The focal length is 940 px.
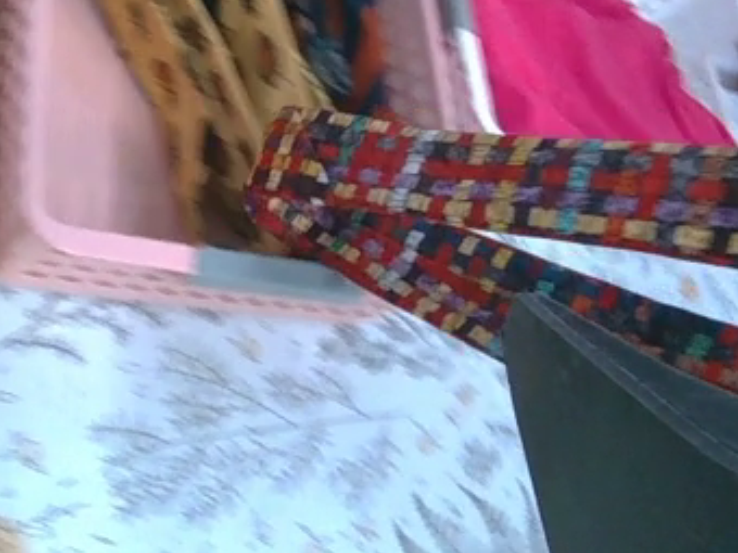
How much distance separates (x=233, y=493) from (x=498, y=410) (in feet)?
0.57

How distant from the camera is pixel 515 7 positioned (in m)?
0.57

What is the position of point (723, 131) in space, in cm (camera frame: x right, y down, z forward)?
(23.4, -9.9, 64.6)

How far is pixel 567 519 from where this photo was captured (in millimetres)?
128

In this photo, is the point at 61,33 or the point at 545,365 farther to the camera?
the point at 61,33

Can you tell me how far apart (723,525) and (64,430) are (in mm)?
330

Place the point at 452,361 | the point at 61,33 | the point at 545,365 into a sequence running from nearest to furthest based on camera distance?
the point at 545,365 < the point at 61,33 < the point at 452,361

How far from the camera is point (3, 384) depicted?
36.7cm

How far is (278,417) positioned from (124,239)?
145 mm

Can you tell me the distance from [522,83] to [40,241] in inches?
12.10

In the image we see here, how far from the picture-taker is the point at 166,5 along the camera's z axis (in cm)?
42.1

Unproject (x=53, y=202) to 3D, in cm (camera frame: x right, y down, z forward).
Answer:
(-14.1, -3.3, 40.1)

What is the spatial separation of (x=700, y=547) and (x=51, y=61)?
39.9 cm

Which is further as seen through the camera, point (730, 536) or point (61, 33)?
point (61, 33)

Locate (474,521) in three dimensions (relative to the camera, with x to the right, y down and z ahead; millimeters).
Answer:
(51, 122, 492)

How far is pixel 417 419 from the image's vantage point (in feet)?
1.61

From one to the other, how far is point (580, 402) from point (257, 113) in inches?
13.26

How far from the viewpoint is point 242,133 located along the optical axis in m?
0.42

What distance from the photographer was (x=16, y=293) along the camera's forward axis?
0.38 m

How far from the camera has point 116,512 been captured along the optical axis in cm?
38.0

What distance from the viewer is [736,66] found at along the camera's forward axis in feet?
2.24

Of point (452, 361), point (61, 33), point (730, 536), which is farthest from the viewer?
point (452, 361)
